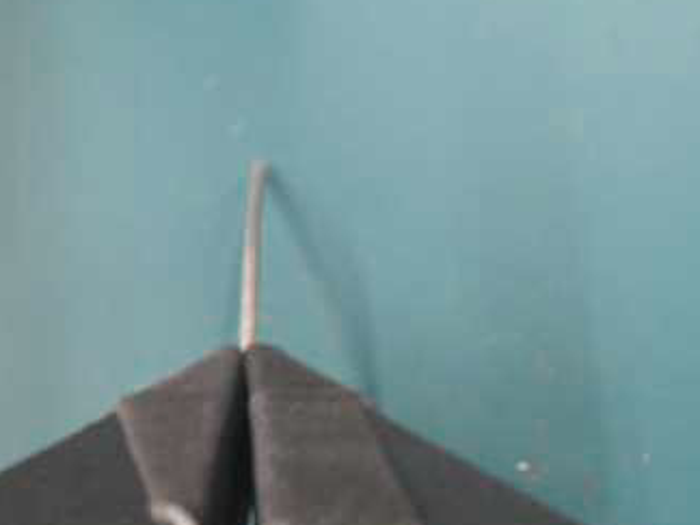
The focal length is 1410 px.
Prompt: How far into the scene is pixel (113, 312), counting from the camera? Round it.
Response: Around 20 centimetres.

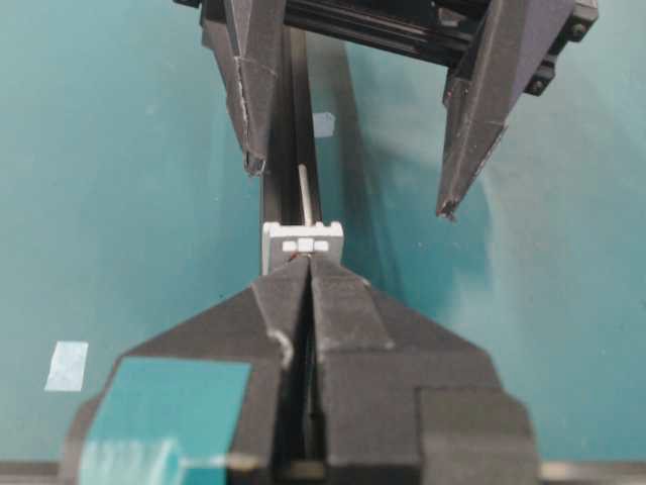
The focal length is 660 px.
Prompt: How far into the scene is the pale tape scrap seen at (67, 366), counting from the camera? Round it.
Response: Around 21 centimetres.

